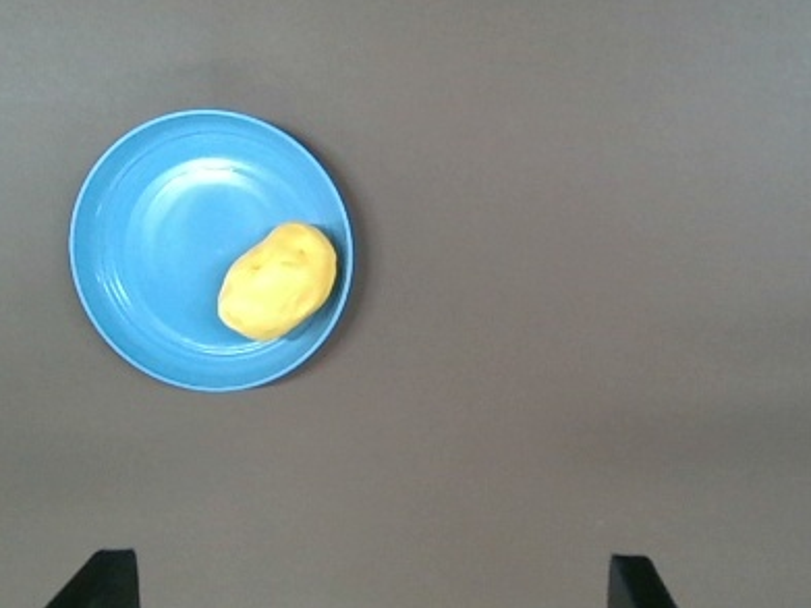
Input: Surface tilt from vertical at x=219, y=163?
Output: 82 degrees
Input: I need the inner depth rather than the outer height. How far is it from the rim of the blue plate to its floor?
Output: 0.7 inches
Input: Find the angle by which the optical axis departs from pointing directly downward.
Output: 10 degrees
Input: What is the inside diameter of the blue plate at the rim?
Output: 7.4 inches
